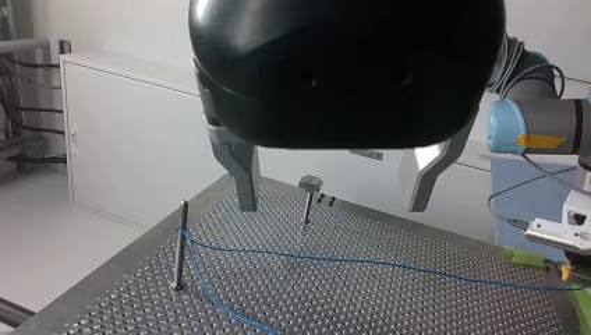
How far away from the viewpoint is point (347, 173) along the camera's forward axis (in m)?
1.529

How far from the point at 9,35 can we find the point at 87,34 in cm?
33.8

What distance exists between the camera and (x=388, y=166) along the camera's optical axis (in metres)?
1.470

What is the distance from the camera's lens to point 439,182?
1.432m

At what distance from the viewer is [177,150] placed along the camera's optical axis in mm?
1716

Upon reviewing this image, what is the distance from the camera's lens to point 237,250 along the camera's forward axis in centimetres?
78.3

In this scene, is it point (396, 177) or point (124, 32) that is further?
point (124, 32)

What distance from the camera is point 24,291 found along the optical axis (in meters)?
1.498

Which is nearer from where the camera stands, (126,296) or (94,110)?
(126,296)

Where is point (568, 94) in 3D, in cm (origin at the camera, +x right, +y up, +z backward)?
(91.0, 29.5, -144.5)

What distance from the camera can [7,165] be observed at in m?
2.138

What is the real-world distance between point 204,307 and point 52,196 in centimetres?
176.2

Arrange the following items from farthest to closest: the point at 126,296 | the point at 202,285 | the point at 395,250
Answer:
the point at 395,250, the point at 202,285, the point at 126,296

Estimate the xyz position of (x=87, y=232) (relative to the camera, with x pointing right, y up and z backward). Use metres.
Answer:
(-0.933, -0.225, -1.861)

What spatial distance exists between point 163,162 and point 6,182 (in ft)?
3.139

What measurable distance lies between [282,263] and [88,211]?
154.4cm

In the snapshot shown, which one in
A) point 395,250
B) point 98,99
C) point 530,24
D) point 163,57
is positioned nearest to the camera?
point 395,250

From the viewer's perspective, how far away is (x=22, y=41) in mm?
1888

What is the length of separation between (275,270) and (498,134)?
0.429 meters

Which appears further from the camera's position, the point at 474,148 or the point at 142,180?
the point at 142,180

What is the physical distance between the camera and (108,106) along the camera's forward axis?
1.741 metres

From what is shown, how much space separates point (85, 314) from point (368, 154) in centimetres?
107.0

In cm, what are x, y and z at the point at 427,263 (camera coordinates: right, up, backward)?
(26.2, -17.0, -87.6)
